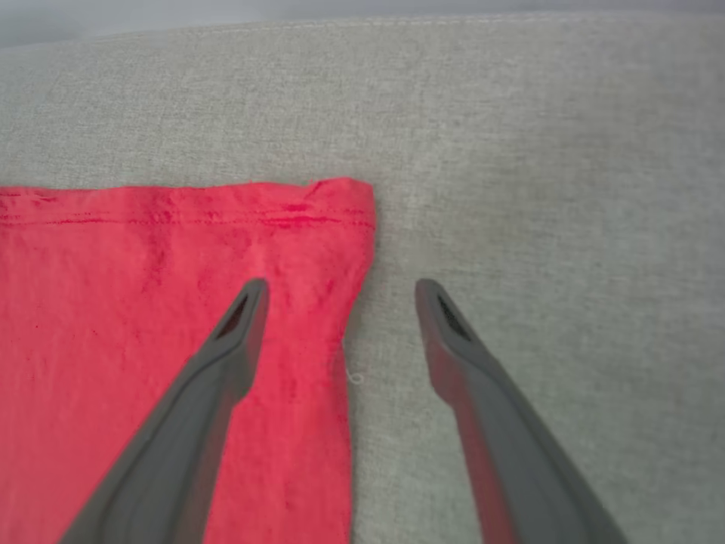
I need to know which of pixel x=553, y=139 and the garment located at x=81, y=302 is farther from the camera.

the garment located at x=81, y=302

How far is pixel x=20, y=347 from me, looking through this camera, in millimeters?

Approximately 187 mm.

Give me the range from the camera to pixel x=389, y=211. In millimeters, please.

Roughly 159 mm from the viewpoint.

What's the distance from my viewpoint to pixel x=329, y=182, in millimeters?

About 160 mm from the camera.

Could you check if pixel x=257, y=518 is closer to the camera than 340 mm?

yep

Find the depth of pixel x=705, y=403. In millimeters, please.

Approximately 135 mm.

Is pixel x=619, y=419 less than 280 mm from the camera?

yep

Please compute the straight-line distance between pixel x=553, y=139 and pixel x=257, y=518. In millimeters, please.

Around 204 mm.

